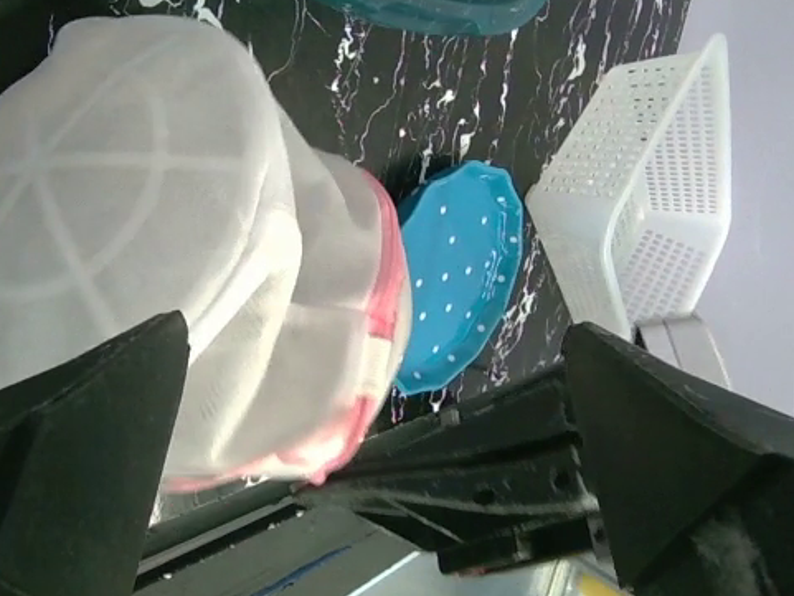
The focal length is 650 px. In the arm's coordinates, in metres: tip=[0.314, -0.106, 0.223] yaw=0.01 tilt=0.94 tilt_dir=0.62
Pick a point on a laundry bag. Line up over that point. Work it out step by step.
Laundry bag: pixel (137, 182)
Spot straight below the gripper: (184, 239)
Gap right in the image: about 0.000 m
Gap up in the image: about 0.013 m
Image right, in the arm's axes = (cos(yaw), sin(yaw)) = (cos(0.01), sin(0.01)) = (1.000, 0.010)
Image up, in the arm's axes = (-sin(yaw), cos(yaw)) = (-0.010, 1.000)
Move = gap right * image right + gap up * image up = 0.000 * (1.000, 0.010) + 0.013 * (-0.010, 1.000) = (0.000, 0.013) m
Target = tip + move = (0.314, -0.106) + (0.000, 0.013) = (0.314, -0.093) m
Length of the move = sqrt(0.000^2 + 0.013^2) = 0.013 m
Lined up already (within 0.02 m)? 0.013 < 0.02, so yes
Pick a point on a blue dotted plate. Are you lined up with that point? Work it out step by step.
Blue dotted plate: pixel (463, 222)
Spot straight below the gripper: (184, 239)
Gap right in the image: about 0.320 m
Gap up in the image: about -0.107 m (measured parallel to the ground, though from here the point appears above the landing spot)
Image right, in the arm's axes = (cos(yaw), sin(yaw)) = (cos(0.01), sin(0.01)) = (1.000, 0.010)
Image up, in the arm's axes = (-sin(yaw), cos(yaw)) = (-0.010, 1.000)
Move = gap right * image right + gap up * image up = 0.320 * (1.000, 0.010) + (-0.107) * (-0.010, 1.000) = (0.321, -0.104) m
Target = tip + move = (0.314, -0.106) + (0.321, -0.104) = (0.635, -0.210) m
Length of the move = sqrt(0.321^2 + (-0.104)^2) = 0.337 m
Lined up (within 0.02 m)? 0.337 >= 0.02, so no
